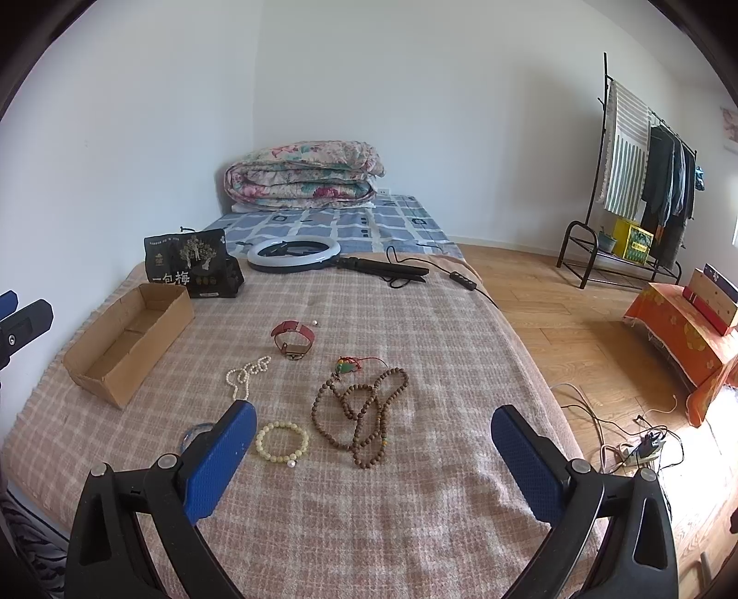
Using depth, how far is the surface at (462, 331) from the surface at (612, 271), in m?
around 2.335 metres
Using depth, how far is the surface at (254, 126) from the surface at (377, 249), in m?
around 1.336 metres
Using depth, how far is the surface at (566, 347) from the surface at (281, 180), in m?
around 1.453 metres
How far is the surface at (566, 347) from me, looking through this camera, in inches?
around 38.6 inches
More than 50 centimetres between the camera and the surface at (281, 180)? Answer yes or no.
yes
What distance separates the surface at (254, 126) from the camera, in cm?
around 134.0 centimetres
